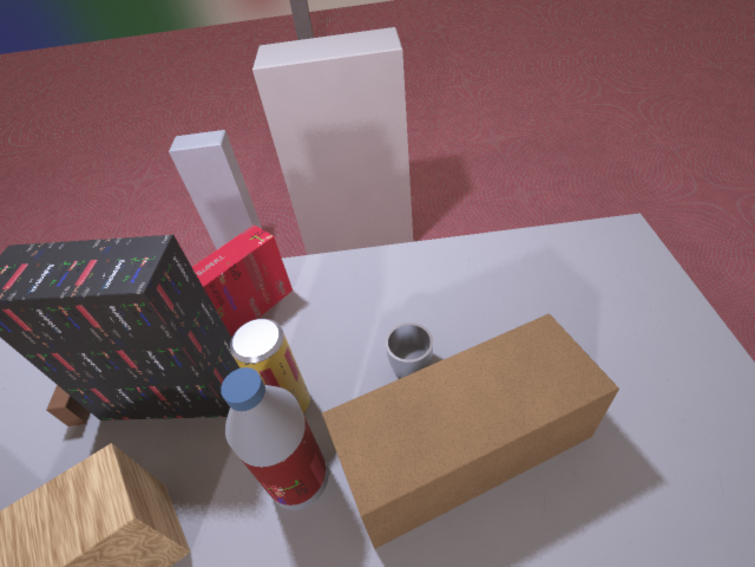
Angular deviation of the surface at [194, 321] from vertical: 0 degrees
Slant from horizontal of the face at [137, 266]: 0 degrees
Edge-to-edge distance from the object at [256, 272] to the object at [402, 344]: 7 inches
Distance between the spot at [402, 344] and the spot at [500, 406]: 7 inches
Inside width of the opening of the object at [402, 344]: 2 inches
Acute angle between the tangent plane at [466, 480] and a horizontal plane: 90 degrees
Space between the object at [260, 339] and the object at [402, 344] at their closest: 4 inches
